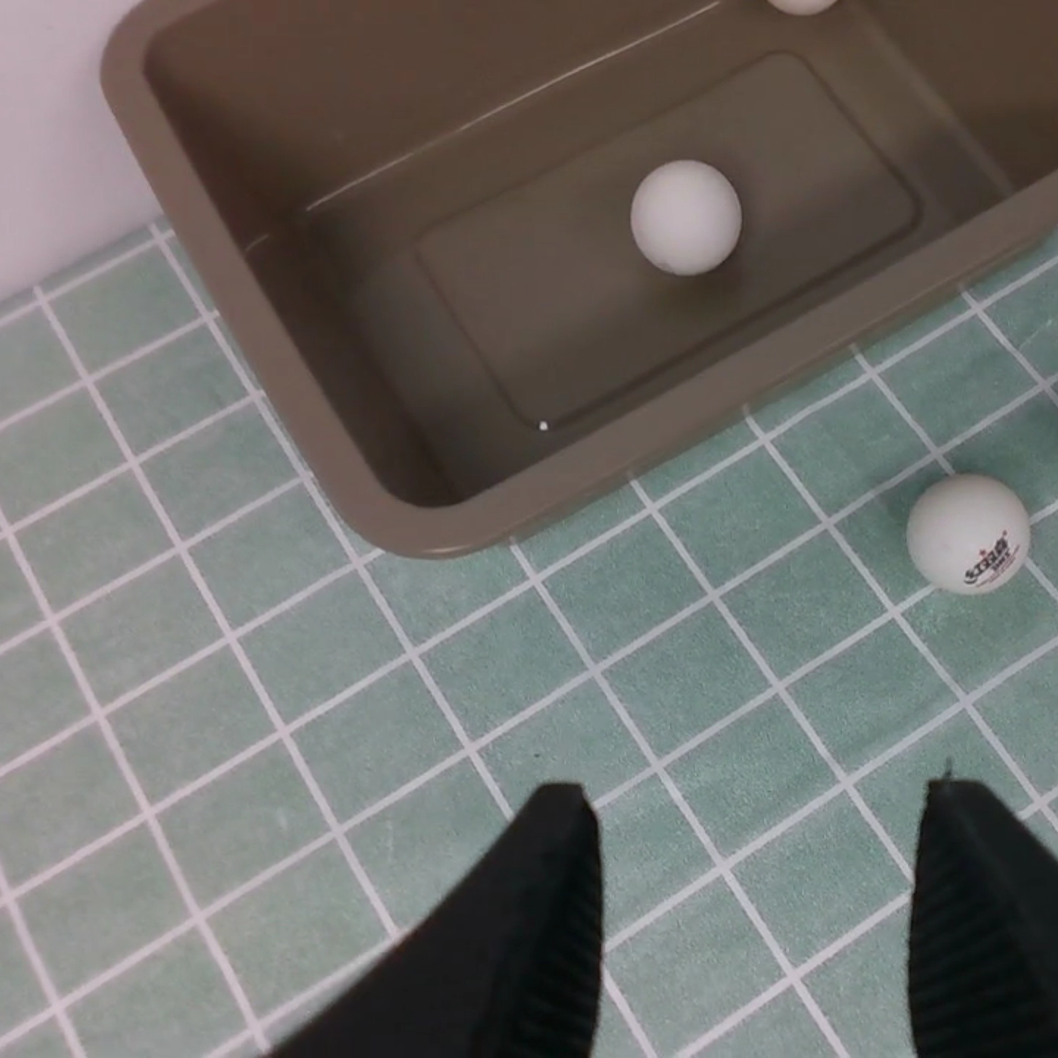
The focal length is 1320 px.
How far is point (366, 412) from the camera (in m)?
0.429
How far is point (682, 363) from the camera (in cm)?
48.9
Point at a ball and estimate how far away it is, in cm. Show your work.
Pixel: (967, 523)
Edge pixels: (907, 534), (1029, 534)
Size in pixels = 1029 - 907 = 122 px
Physical size: about 3.9 cm
Distance = focal length * physical size / size in pixels = 1320 * 3.9 / 122 = 42.2 cm
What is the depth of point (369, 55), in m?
0.482
